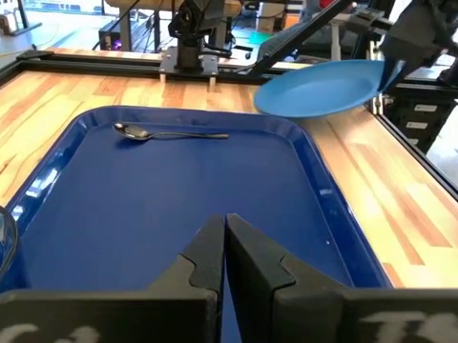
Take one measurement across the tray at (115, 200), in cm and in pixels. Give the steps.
Real size ≈ 34.7 cm
Opposite edges: (12, 199), (341, 196)
Apparent size = √((341 - 12)² + (199 - 196)²) = 329 px
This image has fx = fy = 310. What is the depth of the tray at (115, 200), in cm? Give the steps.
Distance = focal length · real size / apparent size = 310 · 34.7 / 329 = 32.7 cm
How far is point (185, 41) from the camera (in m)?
0.640
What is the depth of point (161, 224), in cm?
32.5
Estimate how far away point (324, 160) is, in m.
0.404
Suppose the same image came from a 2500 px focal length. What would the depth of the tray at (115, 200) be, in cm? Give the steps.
Distance = focal length · real size / apparent size = 2500 · 34.7 / 329 = 263.7 cm
